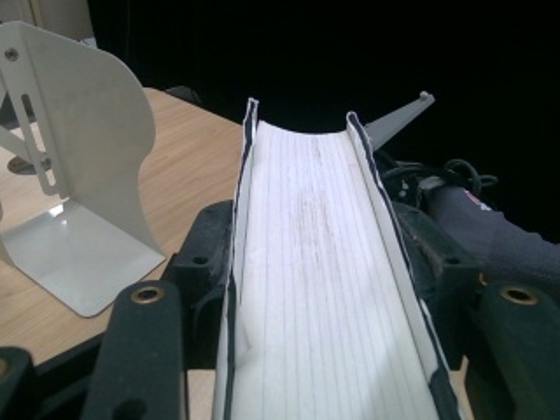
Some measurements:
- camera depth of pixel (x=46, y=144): 34 cm
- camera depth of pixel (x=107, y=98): 27 cm
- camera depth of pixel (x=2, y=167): 41 cm
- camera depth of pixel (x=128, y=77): 25 cm
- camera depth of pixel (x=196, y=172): 46 cm
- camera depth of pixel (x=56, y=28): 147 cm
